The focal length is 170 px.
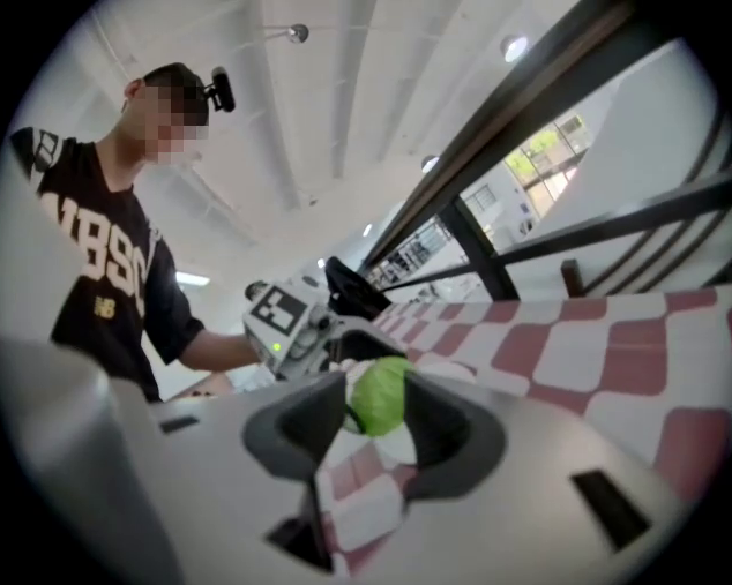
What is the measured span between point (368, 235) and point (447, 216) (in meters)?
6.370

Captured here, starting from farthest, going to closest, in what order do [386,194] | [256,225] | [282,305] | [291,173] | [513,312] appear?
[386,194], [256,225], [291,173], [513,312], [282,305]

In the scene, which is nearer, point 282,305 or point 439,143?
point 282,305

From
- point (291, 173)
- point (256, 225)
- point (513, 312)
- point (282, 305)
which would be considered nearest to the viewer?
point (282, 305)

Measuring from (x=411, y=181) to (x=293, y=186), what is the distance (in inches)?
140.90

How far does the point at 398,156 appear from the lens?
4.781 metres

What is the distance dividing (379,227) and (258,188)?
4.509 m

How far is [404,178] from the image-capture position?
4822 millimetres

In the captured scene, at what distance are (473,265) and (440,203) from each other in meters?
0.173

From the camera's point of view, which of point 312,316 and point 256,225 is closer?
point 312,316

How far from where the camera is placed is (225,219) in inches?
114.71

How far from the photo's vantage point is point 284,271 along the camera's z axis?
441.5cm

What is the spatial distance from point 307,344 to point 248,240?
201.36 inches

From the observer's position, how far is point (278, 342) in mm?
170

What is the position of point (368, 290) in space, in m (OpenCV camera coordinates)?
(0.016, -0.013, 0.970)

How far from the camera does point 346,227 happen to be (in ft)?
15.201

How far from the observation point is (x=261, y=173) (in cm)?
269.8

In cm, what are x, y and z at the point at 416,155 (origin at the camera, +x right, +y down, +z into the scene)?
(169.6, -468.8, 486.5)

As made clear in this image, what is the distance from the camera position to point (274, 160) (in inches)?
104.56

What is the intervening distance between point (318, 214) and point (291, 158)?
185.7 centimetres

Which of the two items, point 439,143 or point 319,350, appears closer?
point 319,350

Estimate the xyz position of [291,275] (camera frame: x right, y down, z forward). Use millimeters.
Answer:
(-1995, -459, 4445)

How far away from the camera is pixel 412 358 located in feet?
1.175
